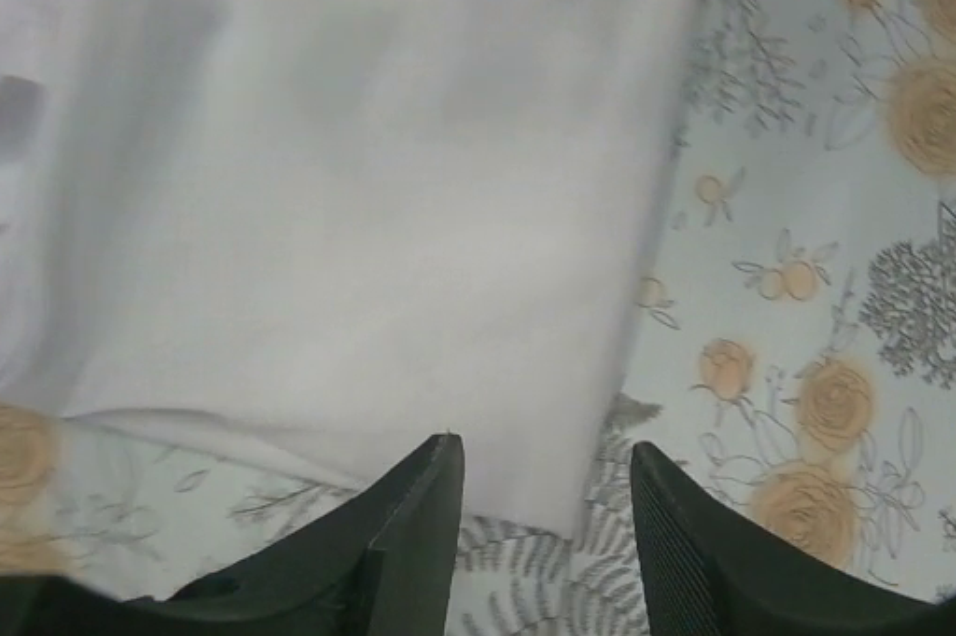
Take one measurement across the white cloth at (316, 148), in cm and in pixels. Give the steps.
Physical size ≈ 17.3 cm
Edge pixels: (68, 89), (649, 229)
Size in the image = √((649 − 68)² + (229 − 89)²) = 598 px
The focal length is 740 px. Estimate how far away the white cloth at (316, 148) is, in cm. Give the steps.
Depth = focal length × physical size ÷ size in the image = 740 × 17.3 ÷ 598 = 21.4 cm
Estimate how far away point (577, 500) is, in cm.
22.6
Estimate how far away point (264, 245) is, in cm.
21.2
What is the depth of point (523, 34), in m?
0.225
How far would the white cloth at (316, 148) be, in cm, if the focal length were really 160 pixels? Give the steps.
Depth = focal length × physical size ÷ size in the image = 160 × 17.3 ÷ 598 = 4.6 cm
